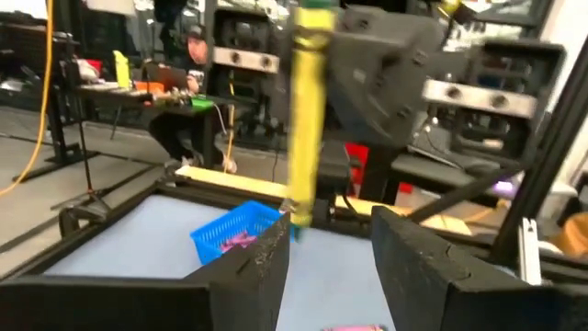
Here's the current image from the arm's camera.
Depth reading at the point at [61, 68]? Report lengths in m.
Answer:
Around 1.85 m.
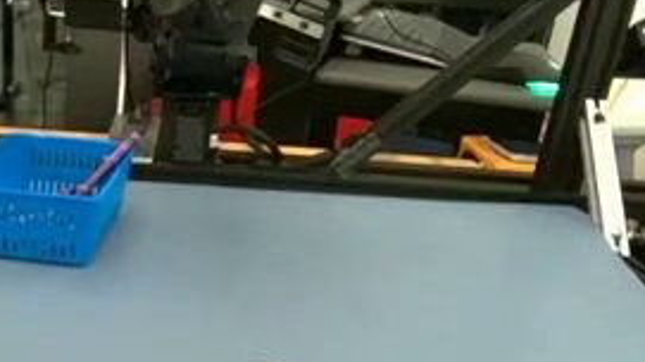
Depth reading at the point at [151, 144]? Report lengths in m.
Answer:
Around 0.77 m.
